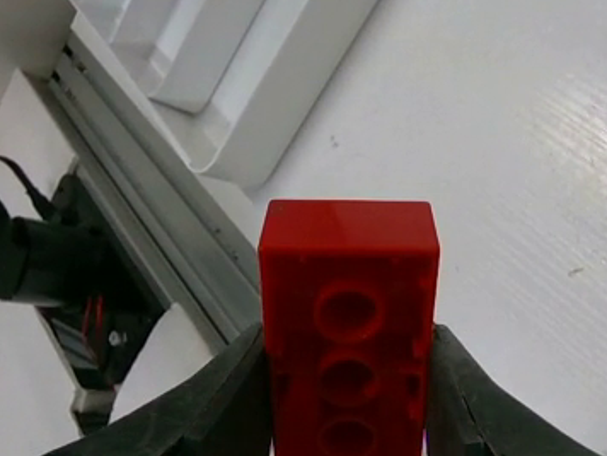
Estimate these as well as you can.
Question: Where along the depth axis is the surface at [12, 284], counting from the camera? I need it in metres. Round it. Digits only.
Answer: 0.47

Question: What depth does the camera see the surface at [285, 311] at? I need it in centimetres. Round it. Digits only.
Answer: 12

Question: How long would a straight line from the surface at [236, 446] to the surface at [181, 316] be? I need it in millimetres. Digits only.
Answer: 354

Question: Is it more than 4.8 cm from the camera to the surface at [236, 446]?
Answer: Yes.

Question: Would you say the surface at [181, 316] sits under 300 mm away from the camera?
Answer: No.

